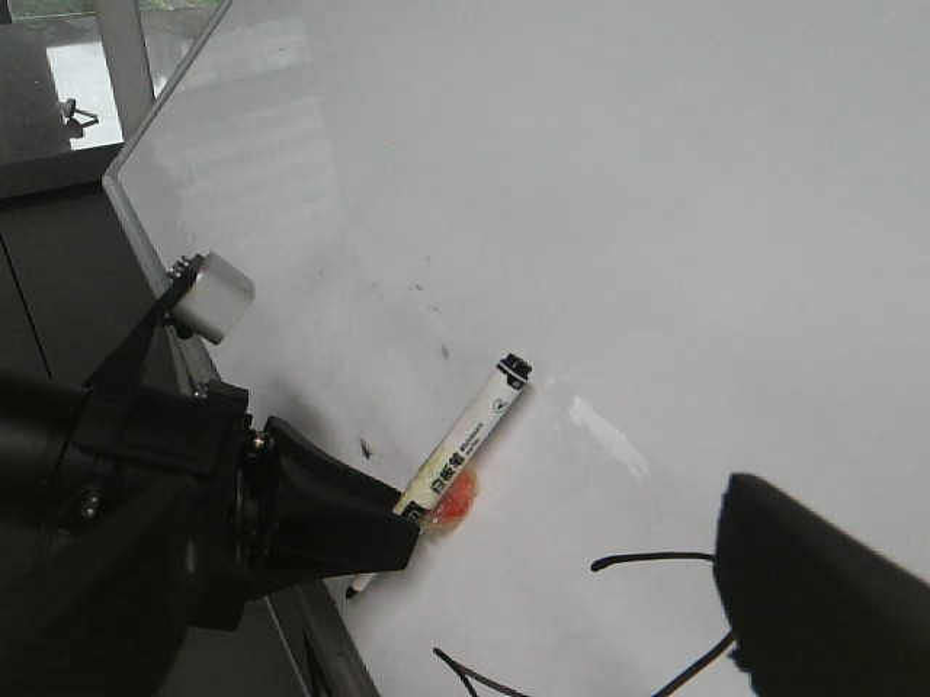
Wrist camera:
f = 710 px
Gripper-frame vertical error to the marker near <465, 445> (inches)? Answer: down by 3.4 in
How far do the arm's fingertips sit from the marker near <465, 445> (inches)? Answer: approx. 7.7 in
